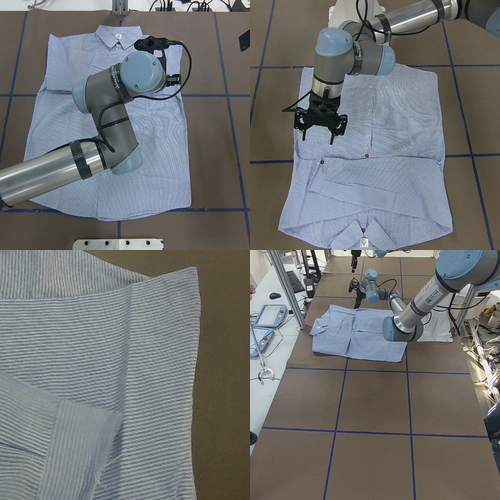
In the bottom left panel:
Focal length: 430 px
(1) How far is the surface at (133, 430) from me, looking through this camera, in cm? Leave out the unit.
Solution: 30.7
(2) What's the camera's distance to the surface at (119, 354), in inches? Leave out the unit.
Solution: 13.0
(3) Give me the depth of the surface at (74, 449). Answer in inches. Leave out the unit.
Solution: 11.4
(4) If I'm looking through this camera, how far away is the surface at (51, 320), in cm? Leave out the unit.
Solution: 32.7
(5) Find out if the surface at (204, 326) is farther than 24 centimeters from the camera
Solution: Yes.
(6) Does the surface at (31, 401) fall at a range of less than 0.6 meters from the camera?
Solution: Yes.
